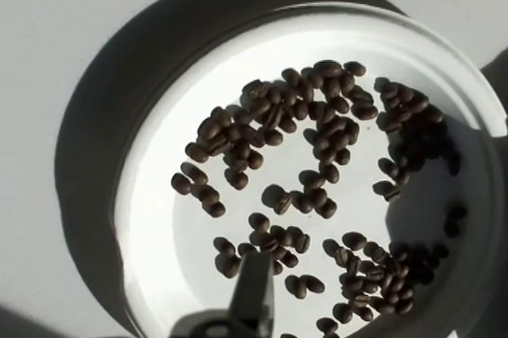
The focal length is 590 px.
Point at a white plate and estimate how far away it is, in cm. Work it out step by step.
Position in the image: (167, 232)
Edge pixels: (289, 331), (360, 6)
Apparent size = sqrt((360 - 289)^2 + (331 - 6)^2) = 333 px
Physical size: about 18.2 cm
Depth = focal length * physical size / apparent size = 590 * 18.2 / 333 = 32.2 cm
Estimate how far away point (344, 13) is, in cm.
28.0
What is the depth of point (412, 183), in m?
0.332
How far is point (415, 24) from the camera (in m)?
0.291
